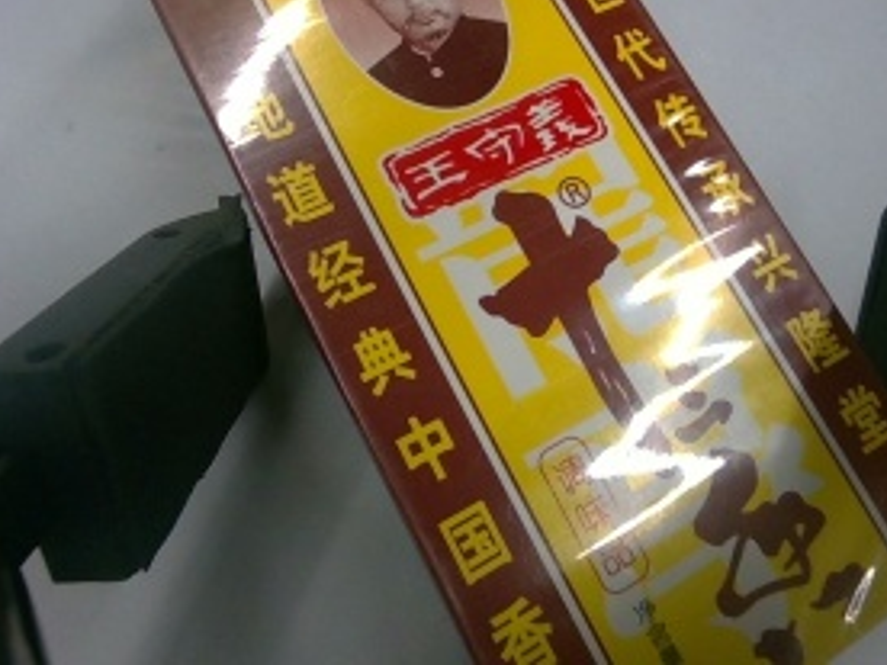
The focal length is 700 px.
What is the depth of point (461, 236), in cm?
8.2
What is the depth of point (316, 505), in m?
0.09
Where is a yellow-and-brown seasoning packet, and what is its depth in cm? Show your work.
Position in the image: (560, 293)
Edge pixels: (335, 371), (719, 131)
Size in the image = sqrt((719 - 335)^2 + (371 - 131)^2) = 453 px
Real size: about 5.7 cm
Depth = focal length * real size / size in the image = 700 * 5.7 / 453 = 8.8 cm
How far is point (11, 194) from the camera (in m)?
0.10
